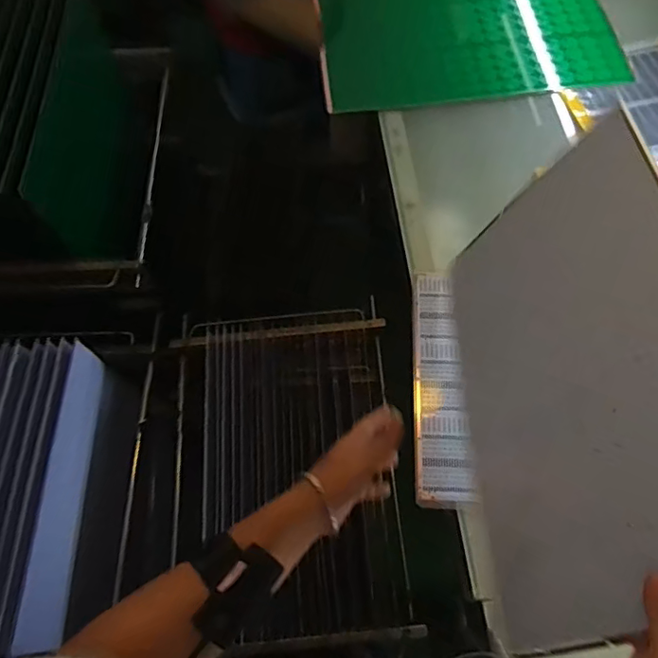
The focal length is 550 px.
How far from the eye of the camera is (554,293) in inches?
21.86

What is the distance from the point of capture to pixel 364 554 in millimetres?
802

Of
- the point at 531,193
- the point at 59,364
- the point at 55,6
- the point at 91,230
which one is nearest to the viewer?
the point at 531,193

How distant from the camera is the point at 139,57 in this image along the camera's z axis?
126.0 cm

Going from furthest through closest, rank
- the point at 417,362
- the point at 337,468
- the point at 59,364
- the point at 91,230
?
the point at 91,230, the point at 59,364, the point at 417,362, the point at 337,468

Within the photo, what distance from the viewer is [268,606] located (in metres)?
0.738

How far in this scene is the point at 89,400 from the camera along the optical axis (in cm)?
94.5

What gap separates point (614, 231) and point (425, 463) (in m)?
0.343

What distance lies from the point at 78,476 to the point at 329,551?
418 millimetres

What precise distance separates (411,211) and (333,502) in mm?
515

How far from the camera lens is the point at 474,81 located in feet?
3.250

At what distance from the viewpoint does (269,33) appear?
143.0cm

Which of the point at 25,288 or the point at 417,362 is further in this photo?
the point at 25,288

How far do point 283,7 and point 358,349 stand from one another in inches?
37.42

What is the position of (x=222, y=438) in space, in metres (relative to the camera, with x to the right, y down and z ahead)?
(-0.166, 0.171, 0.857)

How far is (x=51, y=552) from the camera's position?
0.796m

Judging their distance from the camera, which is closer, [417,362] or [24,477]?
[417,362]

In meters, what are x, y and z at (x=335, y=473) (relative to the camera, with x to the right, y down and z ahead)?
(0.006, 0.128, 0.484)

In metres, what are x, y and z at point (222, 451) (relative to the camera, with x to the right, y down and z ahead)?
(-0.164, 0.188, 0.847)

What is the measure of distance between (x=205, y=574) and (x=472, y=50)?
97.0cm

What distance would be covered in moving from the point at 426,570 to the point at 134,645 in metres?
0.909

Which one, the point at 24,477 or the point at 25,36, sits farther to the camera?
the point at 25,36

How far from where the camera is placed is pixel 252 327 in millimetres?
961
